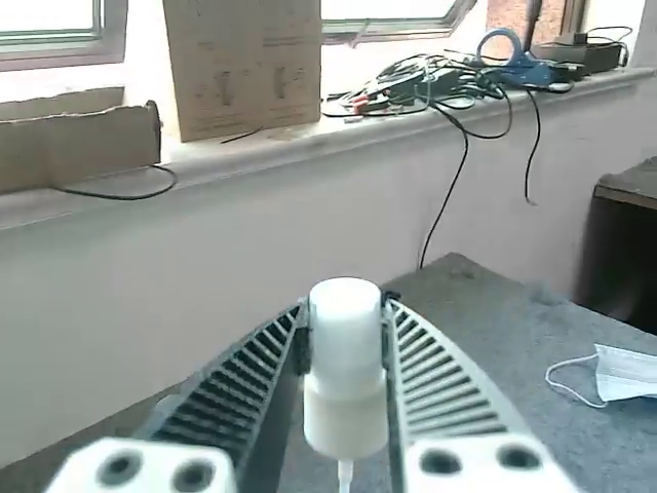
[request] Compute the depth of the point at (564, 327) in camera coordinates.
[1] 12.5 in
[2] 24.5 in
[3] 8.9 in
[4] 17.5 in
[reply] 2
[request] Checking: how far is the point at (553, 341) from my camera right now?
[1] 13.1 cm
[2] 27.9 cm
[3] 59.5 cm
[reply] 3
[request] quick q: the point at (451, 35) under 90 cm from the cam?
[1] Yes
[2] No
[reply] 2
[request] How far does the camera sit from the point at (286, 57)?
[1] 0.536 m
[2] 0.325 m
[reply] 1
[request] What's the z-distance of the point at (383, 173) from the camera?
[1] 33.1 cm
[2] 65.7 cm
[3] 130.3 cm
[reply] 2
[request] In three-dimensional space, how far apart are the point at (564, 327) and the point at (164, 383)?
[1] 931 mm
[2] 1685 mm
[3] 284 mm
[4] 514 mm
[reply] 4
